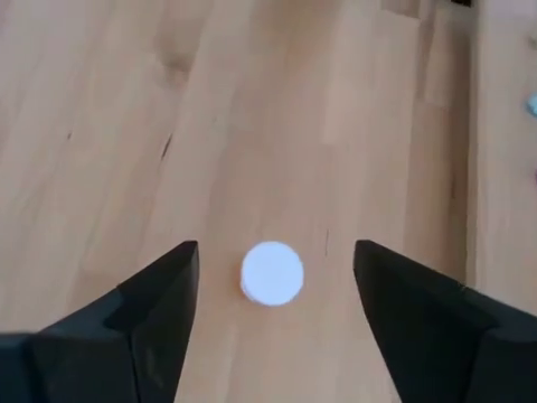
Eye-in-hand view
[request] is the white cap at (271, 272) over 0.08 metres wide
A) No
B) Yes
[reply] A
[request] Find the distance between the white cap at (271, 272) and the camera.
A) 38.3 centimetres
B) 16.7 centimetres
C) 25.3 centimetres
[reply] C
